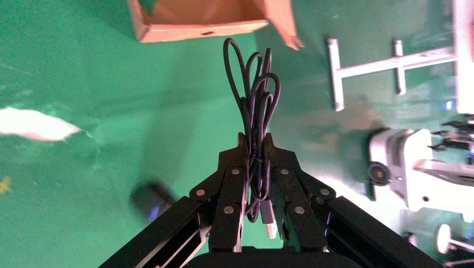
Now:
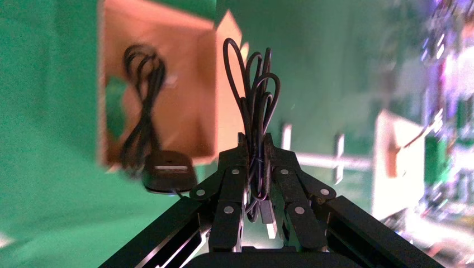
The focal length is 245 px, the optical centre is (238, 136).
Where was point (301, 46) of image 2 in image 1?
out of view
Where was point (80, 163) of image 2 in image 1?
[119, 44]
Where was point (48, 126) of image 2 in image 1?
out of view
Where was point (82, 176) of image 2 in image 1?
[126, 58]
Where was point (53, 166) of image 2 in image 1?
[93, 47]
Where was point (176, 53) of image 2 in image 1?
out of view
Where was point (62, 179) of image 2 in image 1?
[106, 62]
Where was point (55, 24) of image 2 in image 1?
out of view
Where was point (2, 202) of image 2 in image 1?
[55, 88]
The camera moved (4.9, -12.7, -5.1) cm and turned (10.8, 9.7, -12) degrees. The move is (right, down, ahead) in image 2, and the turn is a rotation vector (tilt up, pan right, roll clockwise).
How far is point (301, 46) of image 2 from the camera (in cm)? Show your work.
Match in image 1: out of view, so can't triangulate
Estimated depth: about 74.7 cm
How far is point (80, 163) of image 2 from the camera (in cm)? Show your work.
Match in image 1: (119, 44)
Lens distortion: small
With the camera's turn undone = (119, 44) rotated by (-10.8, -9.7, 12) degrees = (91, 60)
Disparity in y = 60 - 163 = -103 px
Pixels from centre = 60 - 136 = -76 px
Depth = (focal length * move down - pixels from centre * move ahead) / disparity = (245 * (-12.7) - (-76) * (-5.1)) / (-103) = (-3111.5 - 387.6) / (-103) = -3499.1 / (-103) = 34.0 cm
